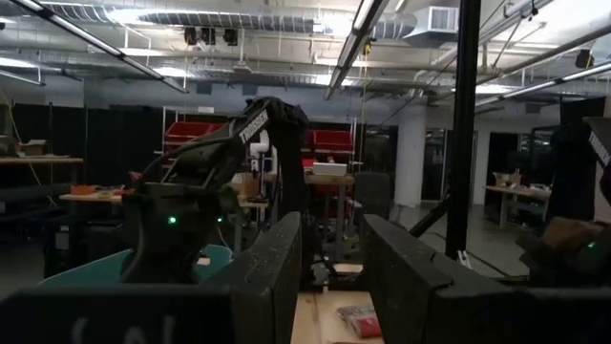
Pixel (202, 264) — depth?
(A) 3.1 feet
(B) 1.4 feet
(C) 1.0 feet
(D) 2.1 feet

(D) 2.1 feet

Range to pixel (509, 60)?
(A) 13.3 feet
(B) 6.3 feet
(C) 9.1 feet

(A) 13.3 feet

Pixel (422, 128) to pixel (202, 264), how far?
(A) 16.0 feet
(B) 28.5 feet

(A) 16.0 feet

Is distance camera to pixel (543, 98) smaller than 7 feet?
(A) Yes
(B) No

(B) No

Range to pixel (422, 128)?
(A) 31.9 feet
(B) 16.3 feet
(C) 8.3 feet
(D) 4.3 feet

(B) 16.3 feet

